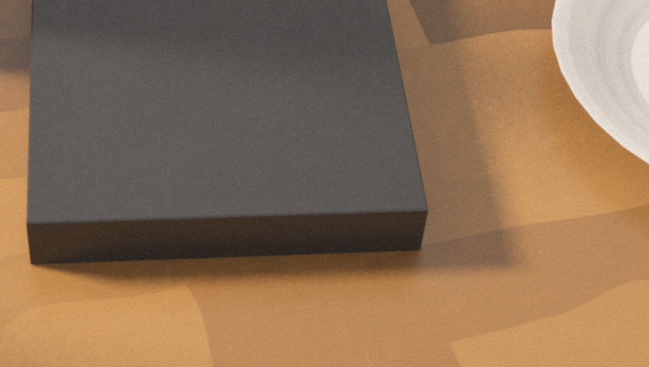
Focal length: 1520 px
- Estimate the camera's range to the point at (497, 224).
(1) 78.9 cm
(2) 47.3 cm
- 1
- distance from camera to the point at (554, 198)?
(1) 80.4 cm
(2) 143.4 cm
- 1
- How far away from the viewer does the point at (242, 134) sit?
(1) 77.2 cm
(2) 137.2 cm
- 1
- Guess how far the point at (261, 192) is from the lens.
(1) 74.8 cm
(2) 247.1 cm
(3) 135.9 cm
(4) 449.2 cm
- 1
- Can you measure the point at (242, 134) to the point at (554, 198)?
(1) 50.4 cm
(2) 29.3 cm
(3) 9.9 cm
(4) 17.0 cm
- 4
